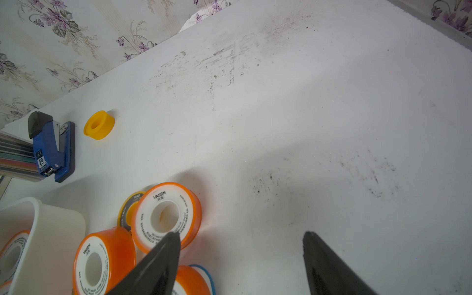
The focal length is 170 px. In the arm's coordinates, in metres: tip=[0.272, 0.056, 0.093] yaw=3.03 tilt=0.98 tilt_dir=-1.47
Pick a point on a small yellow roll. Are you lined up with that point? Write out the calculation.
Small yellow roll: at (99, 125)
Where the gripper would land if lowered vertically: (264, 241)
Gap right in the image ≈ -0.312 m
Gap up in the image ≈ 0.184 m
Image right, in the arm's axes = (cos(yaw), sin(yaw)) = (cos(3.03), sin(3.03)) = (-0.994, 0.111)
Image up, in the arm's axes = (-sin(yaw), cos(yaw)) = (-0.111, -0.994)
Move = gap right × image right + gap up × image up = -0.312 × (-0.994, 0.111) + 0.184 × (-0.111, -0.994) = (0.290, -0.218) m
Goal = tip + move = (0.272, 0.056) + (0.290, -0.218) = (0.562, -0.162) m
Distance to move = √(0.290² + (-0.218)²) = 0.363 m
Lined up (within 0.02 m)? 0.363 ≥ 0.02, so no
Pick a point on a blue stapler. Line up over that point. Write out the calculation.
Blue stapler: at (51, 150)
Where the gripper would land if lowered vertically: (264, 241)
Gap right in the image ≈ -0.386 m
Gap up in the image ≈ 0.135 m
Image right, in the arm's axes = (cos(yaw), sin(yaw)) = (cos(3.03), sin(3.03)) = (-0.994, 0.111)
Image up, in the arm's axes = (-sin(yaw), cos(yaw)) = (-0.111, -0.994)
Move = gap right × image right + gap up × image up = -0.386 × (-0.994, 0.111) + 0.135 × (-0.111, -0.994) = (0.369, -0.177) m
Goal = tip + move = (0.272, 0.056) + (0.369, -0.177) = (0.641, -0.121) m
Distance to move = √(0.369² + (-0.177)²) = 0.409 m
Already lined up (within 0.02 m)? 0.409 ≥ 0.02, so no
